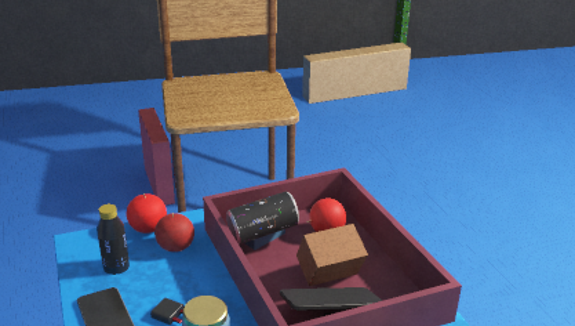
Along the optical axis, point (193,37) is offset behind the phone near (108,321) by 1.37 metres.
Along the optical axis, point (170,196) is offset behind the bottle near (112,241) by 1.43 metres.
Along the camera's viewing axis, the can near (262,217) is 1.23 metres out.
